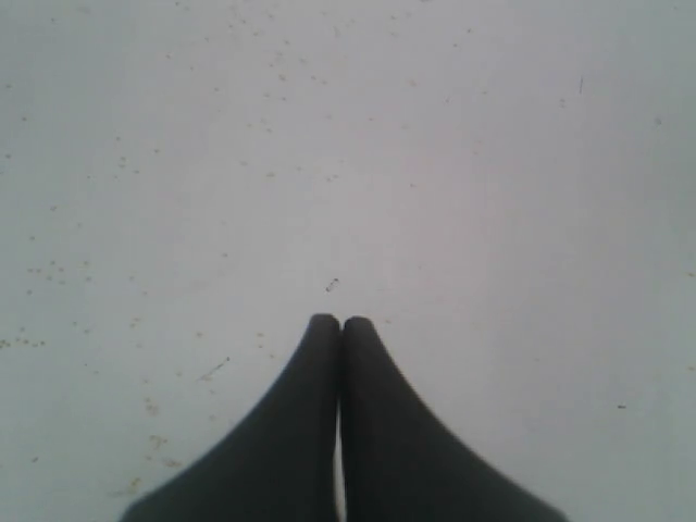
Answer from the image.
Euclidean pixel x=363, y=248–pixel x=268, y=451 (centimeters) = 19.1
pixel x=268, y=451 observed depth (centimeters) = 7.1
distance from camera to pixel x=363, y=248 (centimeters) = 26.0
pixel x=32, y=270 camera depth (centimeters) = 24.9
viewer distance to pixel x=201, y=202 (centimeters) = 26.0
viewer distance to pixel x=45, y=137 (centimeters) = 26.3
